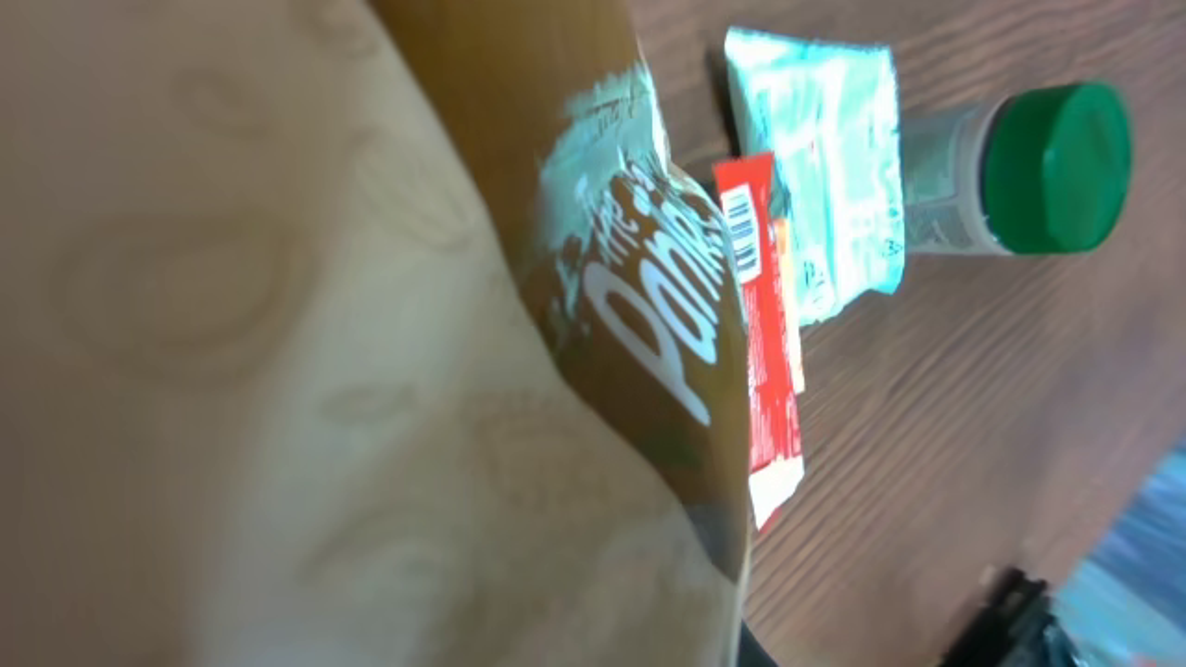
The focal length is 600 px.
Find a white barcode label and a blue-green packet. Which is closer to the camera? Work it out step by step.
White barcode label: at (734, 197), depth ≈ 20.2 cm
Blue-green packet: at (812, 91), depth ≈ 23.0 cm
Compare the depths: 20.2 < 23.0
Closer: white barcode label
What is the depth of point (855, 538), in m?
0.328
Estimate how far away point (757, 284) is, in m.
0.215
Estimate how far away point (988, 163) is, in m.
0.232
